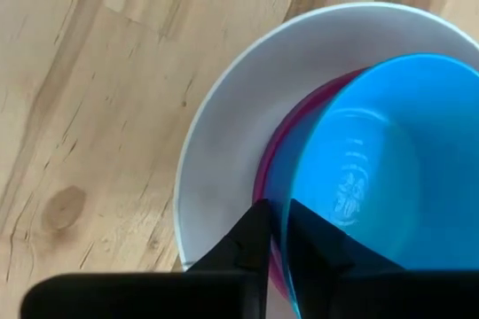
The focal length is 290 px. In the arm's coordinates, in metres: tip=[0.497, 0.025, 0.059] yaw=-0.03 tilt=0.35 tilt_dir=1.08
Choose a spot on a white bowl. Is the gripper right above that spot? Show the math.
White bowl: at (215, 151)
Spot straight below the gripper: (252, 189)
Error right in the picture ≈ -0.020 m
Error up in the picture ≈ 0.020 m
Picture right, in the arm's axes = (cos(yaw), sin(yaw)) = (cos(-0.03), sin(-0.03)) = (1.000, -0.030)
Picture up, in the arm's axes = (-sin(yaw), cos(yaw)) = (0.030, 1.000)
Move = error right × picture right + error up × picture up = -0.020 × (1.000, -0.030) + 0.020 × (0.030, 1.000) = (-0.019, 0.021) m
Goal = tip + move = (0.497, 0.025) + (-0.019, 0.021) = (0.478, 0.046) m
Length of the move = √((-0.019)² + 0.021²) = 0.028 m
Lined up (within 0.02 m)? 0.028 ≥ 0.02, so no
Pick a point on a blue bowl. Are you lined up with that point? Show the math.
Blue bowl: at (406, 168)
Spot straight below the gripper: (252, 189)
Error right in the picture ≈ 0.077 m
Error up in the picture ≈ 0.012 m
Picture right, in the arm's axes = (cos(yaw), sin(yaw)) = (cos(-0.03), sin(-0.03)) = (1.000, -0.030)
Picture up, in the arm's axes = (-sin(yaw), cos(yaw)) = (0.030, 1.000)
Move = error right × picture right + error up × picture up = 0.077 × (1.000, -0.030) + 0.012 × (0.030, 1.000) = (0.077, 0.010) m
Goal = tip + move = (0.497, 0.025) + (0.077, 0.010) = (0.574, 0.035) m
Length of the move = √(0.077² + 0.010²) = 0.078 m
Lined up (within 0.02 m)? 0.078 ≥ 0.02, so no
